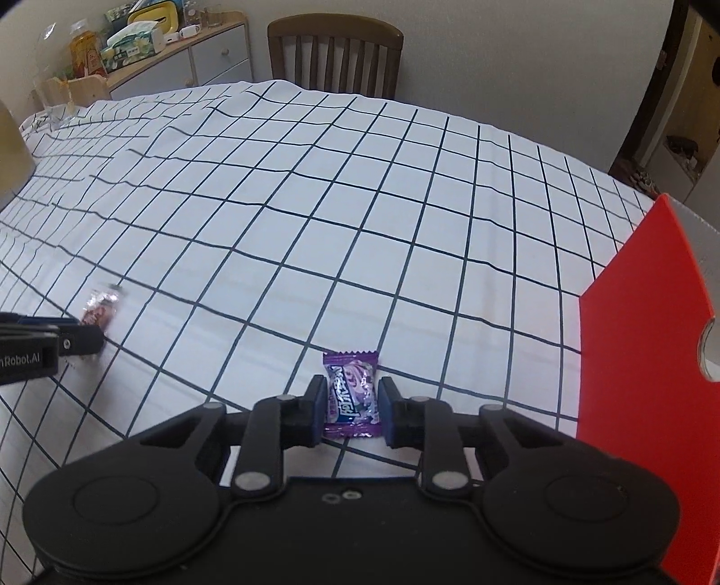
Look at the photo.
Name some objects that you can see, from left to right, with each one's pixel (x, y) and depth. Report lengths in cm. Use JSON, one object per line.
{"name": "white cabinet", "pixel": [174, 72], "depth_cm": 57.9}
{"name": "white cabinet", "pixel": [215, 56], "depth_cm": 69.1}
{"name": "white cabinet", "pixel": [241, 71], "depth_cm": 83.9}
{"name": "brown wooden chair", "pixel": [364, 30], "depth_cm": 67.4}

